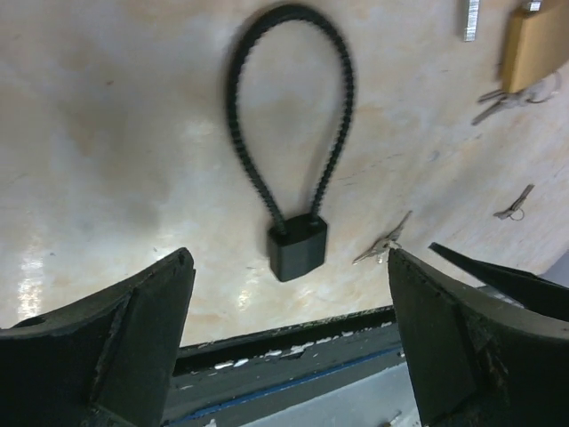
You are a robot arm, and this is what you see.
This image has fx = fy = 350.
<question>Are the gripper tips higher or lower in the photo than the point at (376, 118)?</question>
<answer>lower</answer>
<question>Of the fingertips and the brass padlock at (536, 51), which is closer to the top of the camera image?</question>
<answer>the brass padlock at (536, 51)</answer>
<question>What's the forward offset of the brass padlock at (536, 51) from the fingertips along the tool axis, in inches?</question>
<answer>roughly 4.4 in</answer>
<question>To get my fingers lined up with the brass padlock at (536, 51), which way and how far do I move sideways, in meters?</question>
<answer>right by 0.135 m</answer>
